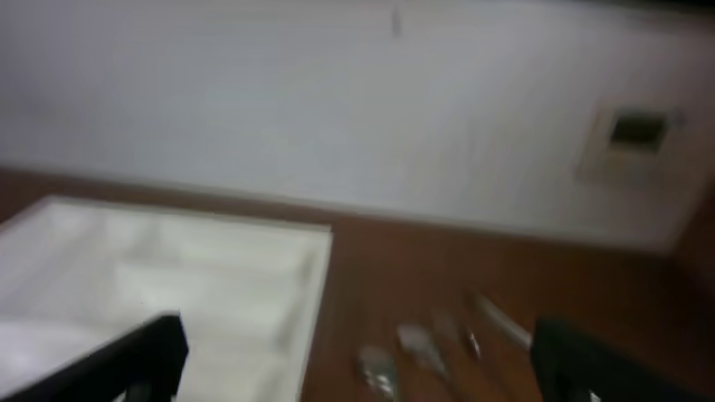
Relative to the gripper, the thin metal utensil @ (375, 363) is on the right.
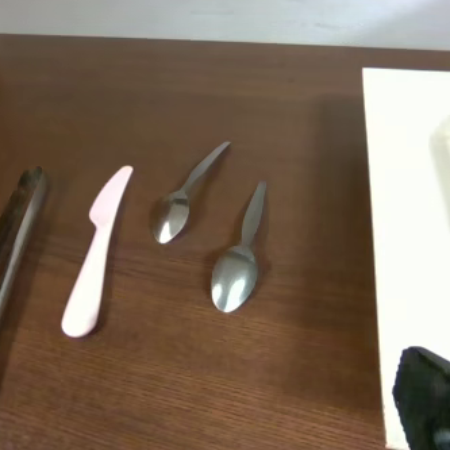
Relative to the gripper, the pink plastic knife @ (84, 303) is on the left.
